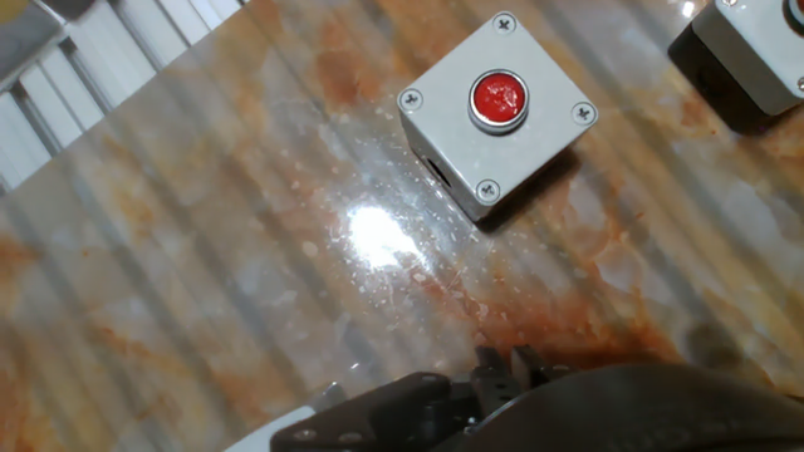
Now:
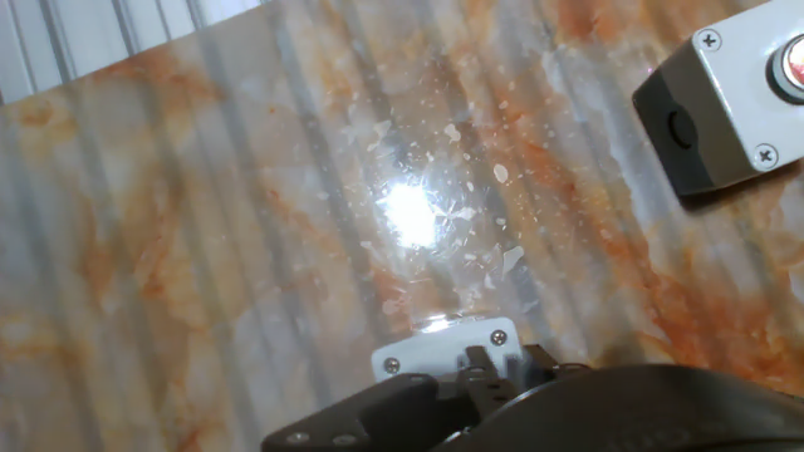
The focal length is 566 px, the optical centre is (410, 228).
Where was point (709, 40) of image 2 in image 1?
[412, 100]
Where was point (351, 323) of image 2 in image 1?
[209, 431]
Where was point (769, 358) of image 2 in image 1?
[599, 348]
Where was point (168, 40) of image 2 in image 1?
out of view
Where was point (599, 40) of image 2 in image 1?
[366, 100]
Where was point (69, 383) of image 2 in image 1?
out of view
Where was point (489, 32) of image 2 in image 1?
[264, 121]
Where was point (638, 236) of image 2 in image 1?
[449, 270]
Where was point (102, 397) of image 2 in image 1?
out of view
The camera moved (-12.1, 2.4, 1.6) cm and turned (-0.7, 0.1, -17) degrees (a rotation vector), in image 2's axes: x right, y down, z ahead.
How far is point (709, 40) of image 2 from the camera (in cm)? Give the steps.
In image 1: (412, 100)
Lens distortion: small
Corrected for the turn = (412, 100) rotated by (0.7, -0.1, 17) degrees = (449, 99)
Shift in x = 449 - 709 = -260 px
Pixels from centre = 449 - 410 = 39 px
Depth = (focal length * move right - pixels from centre * move ahead) / shift = (566 * (-12.1) - 39 * 1.6) / (-260) = (-6848.6 - 62.4) / (-260) = -6911 / (-260) = 26.6 cm
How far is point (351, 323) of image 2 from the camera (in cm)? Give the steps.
In image 1: (209, 431)
Lens distortion: small
Corrected for the turn = (209, 431) rotated by (0.7, -0.1, 17) degrees = (159, 356)
Shift in x = 159 - 351 = -192 px
Pixels from centre = 159 - 410 = -251 px
Depth = (focal length * move right - pixels from centre * move ahead) / shift = (566 * (-12.1) - (-251) * 1.6) / (-192) = (-6848.6 - (-401.6)) / (-192) = -6447 / (-192) = 33.6 cm
